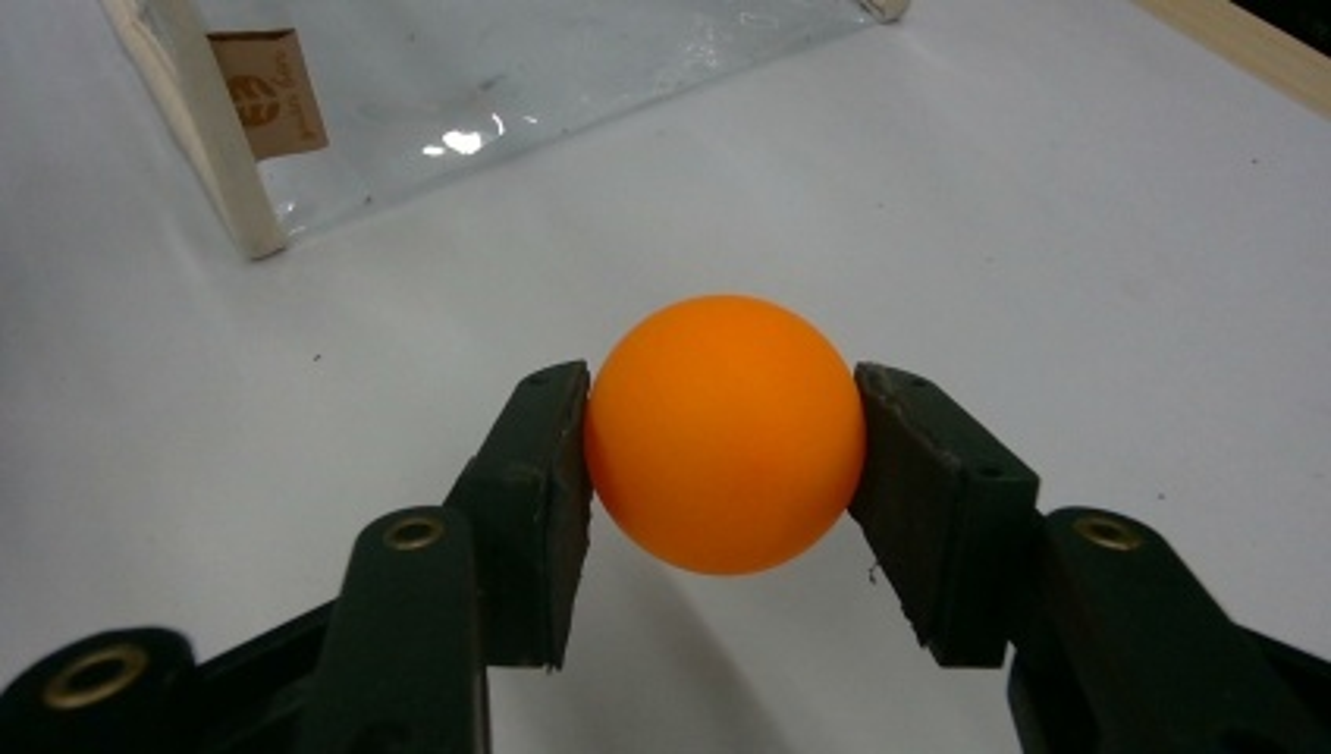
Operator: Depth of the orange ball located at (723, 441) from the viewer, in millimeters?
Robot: 70
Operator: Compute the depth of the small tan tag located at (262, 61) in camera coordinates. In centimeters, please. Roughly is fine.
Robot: 15
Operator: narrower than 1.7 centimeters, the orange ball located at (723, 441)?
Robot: no
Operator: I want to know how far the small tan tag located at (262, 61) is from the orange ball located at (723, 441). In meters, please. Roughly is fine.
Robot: 0.14
